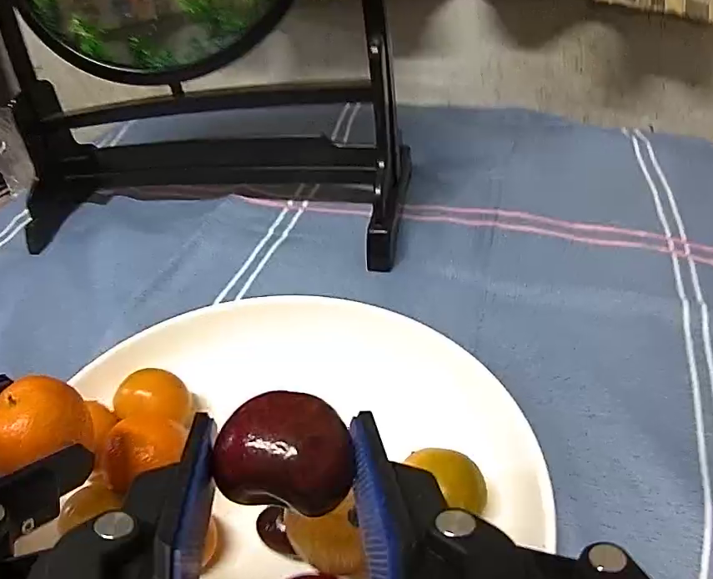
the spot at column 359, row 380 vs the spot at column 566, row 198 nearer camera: The spot at column 359, row 380.
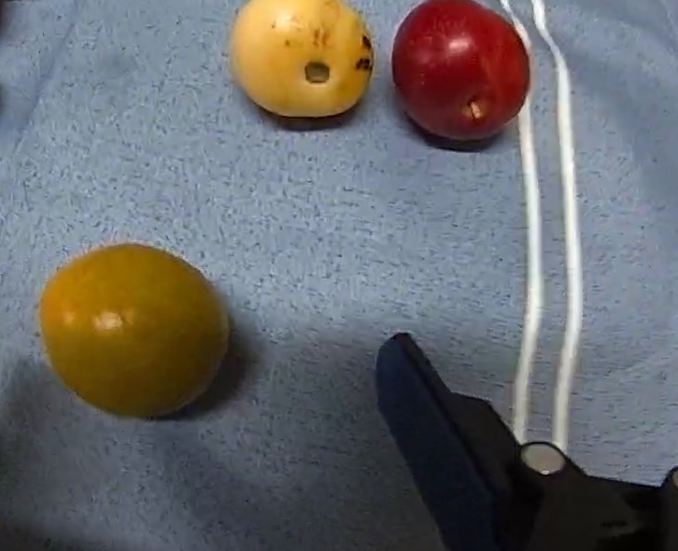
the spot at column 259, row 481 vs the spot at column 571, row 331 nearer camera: The spot at column 259, row 481.
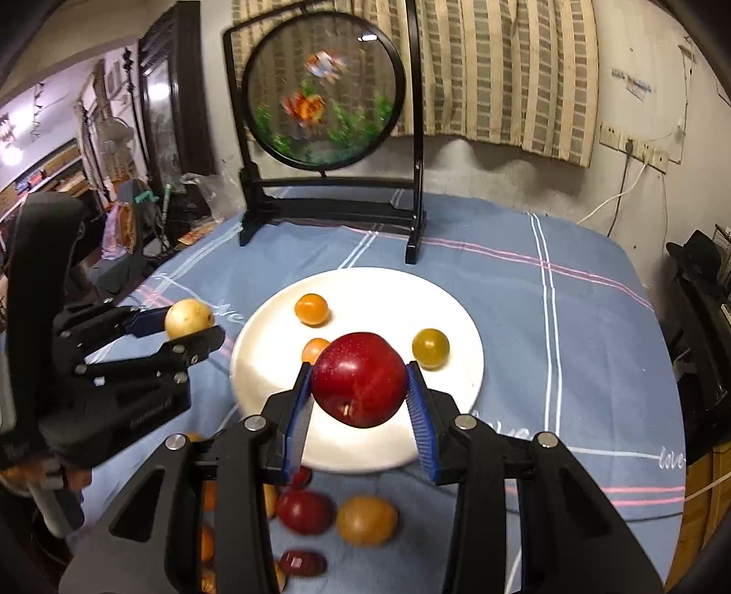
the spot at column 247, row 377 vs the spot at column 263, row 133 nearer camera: The spot at column 247, row 377.
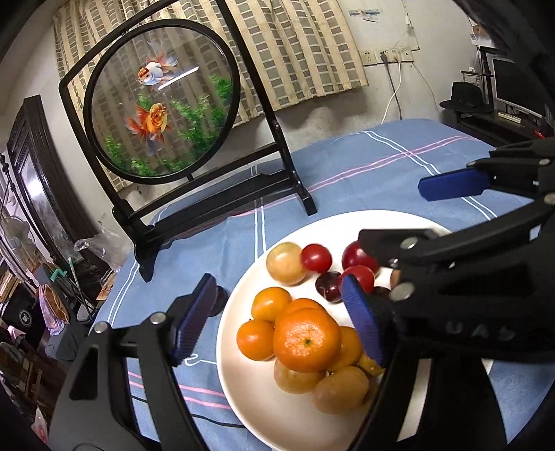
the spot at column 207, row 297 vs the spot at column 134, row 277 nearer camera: The spot at column 207, row 297.
